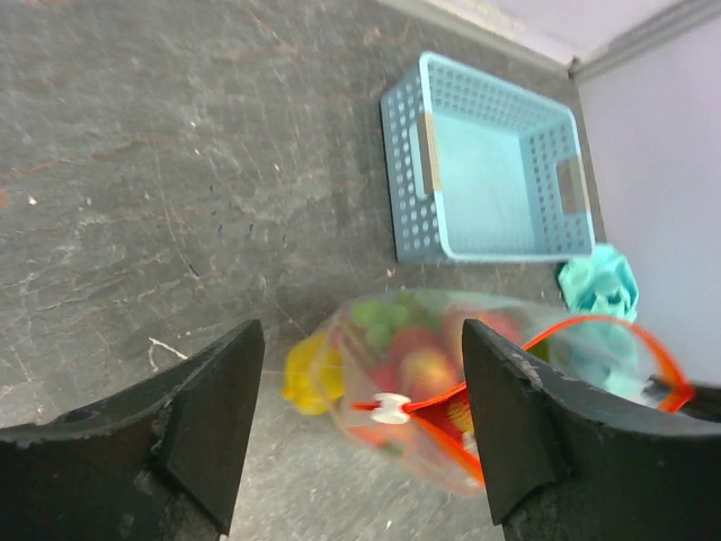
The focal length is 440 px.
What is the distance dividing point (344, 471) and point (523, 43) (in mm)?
700

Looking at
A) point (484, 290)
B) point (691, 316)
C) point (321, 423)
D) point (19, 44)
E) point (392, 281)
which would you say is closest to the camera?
point (19, 44)

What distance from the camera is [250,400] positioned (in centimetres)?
13.0

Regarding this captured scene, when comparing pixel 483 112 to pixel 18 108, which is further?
pixel 483 112

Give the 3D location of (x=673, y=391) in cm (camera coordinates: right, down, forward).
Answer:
(18.7, 7.5, 26.6)

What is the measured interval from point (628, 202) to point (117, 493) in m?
0.90

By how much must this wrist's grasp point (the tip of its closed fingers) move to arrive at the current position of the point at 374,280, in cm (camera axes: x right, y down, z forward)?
(1.0, -0.8, 31.1)

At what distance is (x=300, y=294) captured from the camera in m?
0.41

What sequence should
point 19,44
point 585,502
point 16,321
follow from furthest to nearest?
point 19,44, point 16,321, point 585,502

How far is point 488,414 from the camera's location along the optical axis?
116 mm

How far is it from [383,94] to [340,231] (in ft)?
0.60

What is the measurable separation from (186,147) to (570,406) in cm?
36.5

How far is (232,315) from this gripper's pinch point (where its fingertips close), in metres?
0.24

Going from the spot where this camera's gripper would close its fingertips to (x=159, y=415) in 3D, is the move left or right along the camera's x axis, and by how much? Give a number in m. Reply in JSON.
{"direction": "left", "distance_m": 0.033}

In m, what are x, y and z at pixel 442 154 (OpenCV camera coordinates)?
(0.093, -0.143, 0.549)

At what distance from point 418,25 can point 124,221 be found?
0.44m

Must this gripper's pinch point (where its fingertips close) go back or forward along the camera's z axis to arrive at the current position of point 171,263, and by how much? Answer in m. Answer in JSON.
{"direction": "forward", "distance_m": 0.194}

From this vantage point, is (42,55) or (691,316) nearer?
(42,55)

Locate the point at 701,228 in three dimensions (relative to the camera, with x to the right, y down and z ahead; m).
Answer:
(0.543, -0.068, 0.707)

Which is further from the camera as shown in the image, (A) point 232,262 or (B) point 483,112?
(B) point 483,112

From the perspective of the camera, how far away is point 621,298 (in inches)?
26.52

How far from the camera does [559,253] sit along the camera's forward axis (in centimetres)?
61.1

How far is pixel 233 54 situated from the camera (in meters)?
0.40

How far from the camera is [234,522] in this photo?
0.34m

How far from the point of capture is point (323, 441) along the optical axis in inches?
15.67

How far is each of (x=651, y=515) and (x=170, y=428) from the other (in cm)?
7.5

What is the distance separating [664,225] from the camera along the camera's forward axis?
0.75 metres
